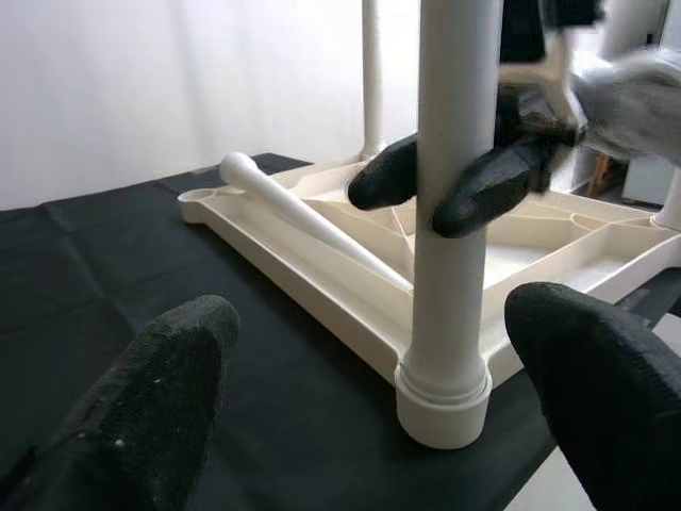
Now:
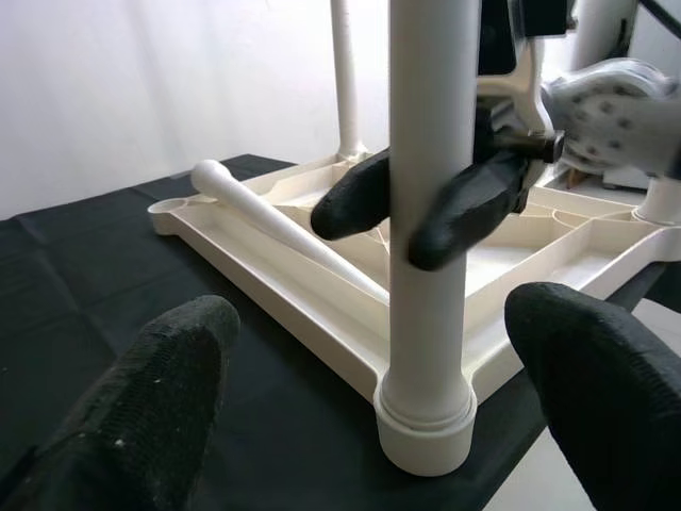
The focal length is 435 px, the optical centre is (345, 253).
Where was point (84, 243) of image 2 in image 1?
[114, 229]
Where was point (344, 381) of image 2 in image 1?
[367, 366]
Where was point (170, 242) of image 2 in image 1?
[197, 230]
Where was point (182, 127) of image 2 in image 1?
[210, 123]
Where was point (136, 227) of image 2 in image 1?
[162, 216]
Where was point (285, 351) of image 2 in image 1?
[310, 336]
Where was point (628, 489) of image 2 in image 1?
on the gripper
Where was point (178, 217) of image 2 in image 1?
[207, 206]
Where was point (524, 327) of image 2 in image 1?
on the gripper
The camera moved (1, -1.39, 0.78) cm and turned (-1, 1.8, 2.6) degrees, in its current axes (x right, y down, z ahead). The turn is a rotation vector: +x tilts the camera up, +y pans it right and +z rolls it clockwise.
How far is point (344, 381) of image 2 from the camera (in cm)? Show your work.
Match in image 1: (367, 366)
Lens distortion: small
Corrected for the turn = (367, 366) rotated by (1, -1.8, -2.6) degrees = (358, 357)
Parallax in y = 357 - 381 = -24 px
Pixels from centre = 357 - 253 = 104 px
Depth = (focal length * move down - pixels from centre * move ahead) / parallax = (435 * (-1.39) - 104 * 0.78) / (-24) = (-604.65 - 81.12) / (-24) = -685.77 / (-24) = 28.6 cm
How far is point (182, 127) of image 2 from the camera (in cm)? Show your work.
Match in image 1: (210, 123)
Lens distortion: small
Corrected for the turn = (210, 123) rotated by (1, -1.8, -2.6) degrees = (188, 120)
Parallax in y = 120 - 127 = -7 px, too small to triangulate
Depth by eye ≈ 78.3 cm
